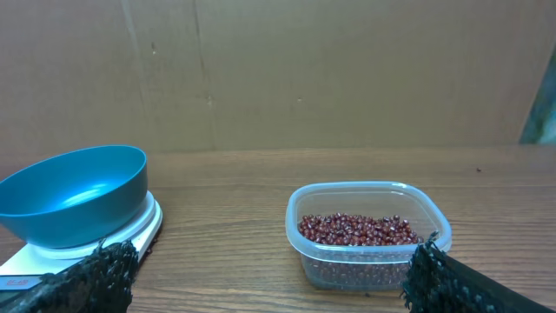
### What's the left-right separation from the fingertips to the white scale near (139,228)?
174 mm left, approximately.

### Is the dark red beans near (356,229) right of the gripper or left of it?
Right, I think.

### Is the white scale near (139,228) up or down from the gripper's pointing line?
To aim directly at the white scale near (139,228), the end effector must shift, in its own frame, down.

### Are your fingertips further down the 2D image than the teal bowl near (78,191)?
Yes.

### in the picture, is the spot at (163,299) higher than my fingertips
No.

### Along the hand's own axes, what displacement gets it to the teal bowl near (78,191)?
Using the gripper's own axes, the move from the fingertips to the teal bowl near (78,191) is 288 mm left, 146 mm down and 273 mm forward.

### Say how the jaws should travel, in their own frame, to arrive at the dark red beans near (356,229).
Move 89 mm right, 136 mm down and 181 mm forward.

